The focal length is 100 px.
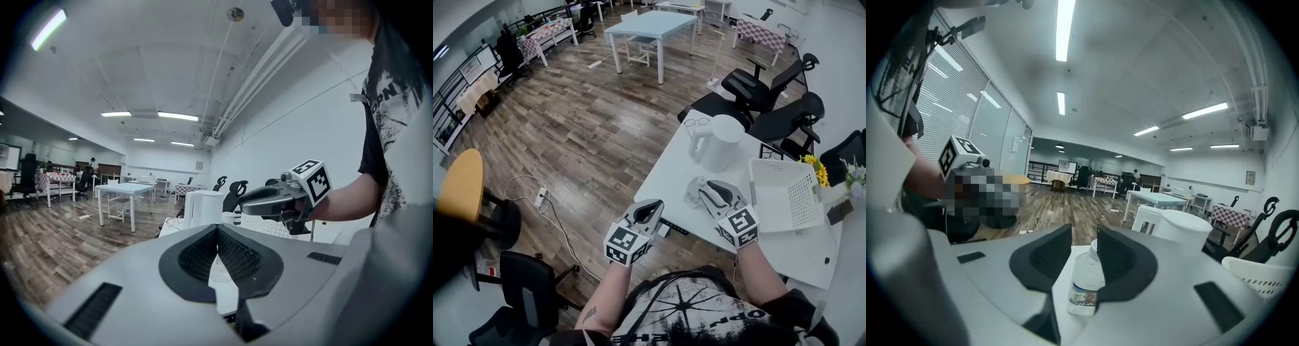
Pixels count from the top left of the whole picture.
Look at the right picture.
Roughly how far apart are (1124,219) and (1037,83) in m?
4.750

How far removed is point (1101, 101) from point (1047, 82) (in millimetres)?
1998

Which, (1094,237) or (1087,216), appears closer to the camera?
(1094,237)

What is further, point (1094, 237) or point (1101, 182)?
point (1101, 182)

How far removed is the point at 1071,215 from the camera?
2226mm

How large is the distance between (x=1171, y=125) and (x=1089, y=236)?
484.4 cm

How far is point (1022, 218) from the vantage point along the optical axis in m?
1.673

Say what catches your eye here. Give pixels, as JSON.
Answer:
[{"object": "bottle", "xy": [1086, 285]}]

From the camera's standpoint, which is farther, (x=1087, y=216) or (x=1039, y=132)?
(x=1039, y=132)

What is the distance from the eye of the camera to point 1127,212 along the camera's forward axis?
7.359 ft

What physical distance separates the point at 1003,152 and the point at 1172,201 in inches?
155.32

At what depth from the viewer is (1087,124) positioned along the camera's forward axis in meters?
4.579

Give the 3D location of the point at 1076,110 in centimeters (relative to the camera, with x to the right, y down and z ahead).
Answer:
(-23.2, -203.4, 298.7)

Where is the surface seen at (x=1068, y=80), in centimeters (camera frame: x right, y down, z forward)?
(-49.3, -286.5, 249.6)

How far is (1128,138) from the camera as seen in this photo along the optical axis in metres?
4.950

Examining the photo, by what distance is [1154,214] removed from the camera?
21.4 centimetres

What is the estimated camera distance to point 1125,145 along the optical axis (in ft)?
16.289

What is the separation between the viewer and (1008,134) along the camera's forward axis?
7.505 feet
